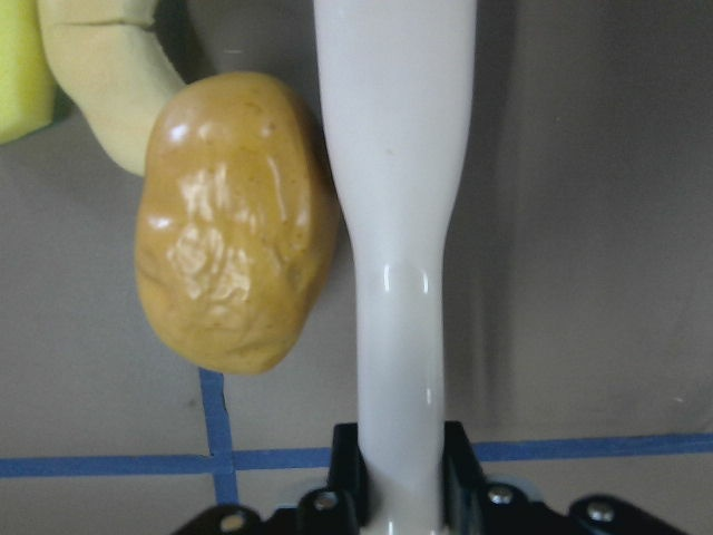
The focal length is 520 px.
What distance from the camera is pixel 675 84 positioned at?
0.18m

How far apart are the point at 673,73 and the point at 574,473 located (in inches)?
6.52

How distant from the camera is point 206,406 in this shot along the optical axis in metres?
0.22

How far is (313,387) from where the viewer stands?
0.21 m

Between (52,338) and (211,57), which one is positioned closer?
(211,57)

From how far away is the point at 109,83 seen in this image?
0.15 metres

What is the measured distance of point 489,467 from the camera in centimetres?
22.5

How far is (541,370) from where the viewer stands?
0.21 meters

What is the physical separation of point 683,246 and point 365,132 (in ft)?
0.49

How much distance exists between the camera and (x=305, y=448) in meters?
0.22

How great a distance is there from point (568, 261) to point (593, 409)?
0.07m

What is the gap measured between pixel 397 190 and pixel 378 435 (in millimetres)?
60

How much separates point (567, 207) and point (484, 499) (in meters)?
0.12

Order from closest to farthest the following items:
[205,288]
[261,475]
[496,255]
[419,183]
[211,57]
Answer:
[419,183] < [205,288] < [211,57] < [496,255] < [261,475]

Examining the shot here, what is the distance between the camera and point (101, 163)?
18.8 cm

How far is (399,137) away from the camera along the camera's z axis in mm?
116

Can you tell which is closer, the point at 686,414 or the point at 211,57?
the point at 211,57

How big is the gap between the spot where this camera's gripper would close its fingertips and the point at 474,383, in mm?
65

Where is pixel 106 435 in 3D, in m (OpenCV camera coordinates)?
(-0.107, 0.071, 0.220)

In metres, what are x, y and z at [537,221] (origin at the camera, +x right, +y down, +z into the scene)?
(0.068, -0.018, 0.194)

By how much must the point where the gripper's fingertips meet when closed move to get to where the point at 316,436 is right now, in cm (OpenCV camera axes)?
(-3.0, 1.4, 6.0)

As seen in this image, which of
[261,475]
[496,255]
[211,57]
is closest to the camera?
[211,57]

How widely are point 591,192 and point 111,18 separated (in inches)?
6.63

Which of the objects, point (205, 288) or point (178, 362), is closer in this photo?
point (205, 288)

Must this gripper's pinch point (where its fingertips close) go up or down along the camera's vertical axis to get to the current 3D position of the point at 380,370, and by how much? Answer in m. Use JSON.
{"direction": "up", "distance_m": 0.033}

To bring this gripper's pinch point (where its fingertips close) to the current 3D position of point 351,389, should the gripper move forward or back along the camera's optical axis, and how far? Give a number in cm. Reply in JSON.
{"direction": "forward", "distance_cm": 5.4}

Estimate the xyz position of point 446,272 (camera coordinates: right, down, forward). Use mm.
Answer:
(34, 1, 200)
